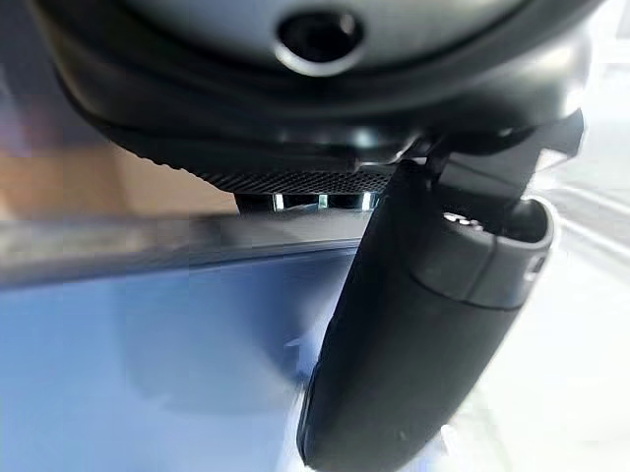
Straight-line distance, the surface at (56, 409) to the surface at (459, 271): 134 millimetres.
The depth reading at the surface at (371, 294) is 67 millimetres.
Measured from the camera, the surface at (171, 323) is 95 millimetres away.
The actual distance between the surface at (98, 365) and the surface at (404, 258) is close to 103 millimetres.
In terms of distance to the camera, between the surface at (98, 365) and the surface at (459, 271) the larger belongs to the surface at (98, 365).
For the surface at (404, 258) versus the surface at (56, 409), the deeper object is the surface at (56, 409).
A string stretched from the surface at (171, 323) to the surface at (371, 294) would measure 67 millimetres.
